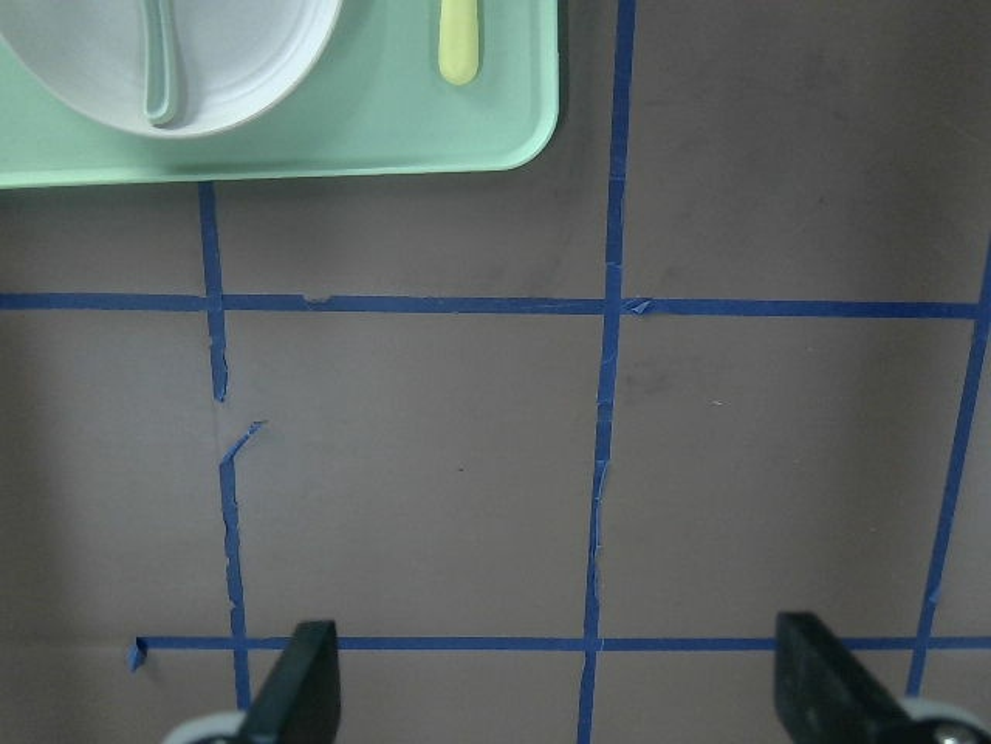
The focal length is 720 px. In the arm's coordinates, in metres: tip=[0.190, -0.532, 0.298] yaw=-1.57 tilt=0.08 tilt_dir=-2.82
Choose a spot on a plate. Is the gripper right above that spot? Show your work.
Plate: pixel (234, 64)
Spot straight below the gripper: (508, 382)
Gap right in the picture ≈ -0.148 m
Gap up in the picture ≈ 0.187 m
Picture right, in the arm's axes = (cos(yaw), sin(yaw)) = (cos(-1.57), sin(-1.57)) = (0.001, -1.000)
Picture up, in the arm's axes = (-sin(yaw), cos(yaw)) = (1.000, 0.001)
Move = gap right × picture right + gap up × picture up = -0.148 × (0.001, -1.000) + 0.187 × (1.000, 0.001) = (0.187, 0.148) m
New position = tip + move = (0.190, -0.532) + (0.187, 0.148) = (0.377, -0.384) m
Length of the move = √(0.187² + 0.148²) = 0.238 m
Lined up (within 0.02 m)? 0.238 ≥ 0.02, so no
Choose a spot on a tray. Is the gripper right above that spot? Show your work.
Tray: pixel (389, 148)
Spot straight below the gripper: (508, 382)
Gap right in the picture ≈ -0.066 m
Gap up in the picture ≈ 0.141 m
Picture right, in the arm's axes = (cos(yaw), sin(yaw)) = (cos(-1.57), sin(-1.57)) = (0.001, -1.000)
Picture up, in the arm's axes = (-sin(yaw), cos(yaw)) = (1.000, 0.001)
Move = gap right × picture right + gap up × picture up = -0.066 × (0.001, -1.000) + 0.141 × (1.000, 0.001) = (0.141, 0.066) m
New position = tip + move = (0.190, -0.532) + (0.141, 0.066) = (0.331, -0.466) m
Length of the move = √(0.141² + 0.066²) = 0.156 m
Lined up (within 0.02 m)? 0.156 ≥ 0.02, so no
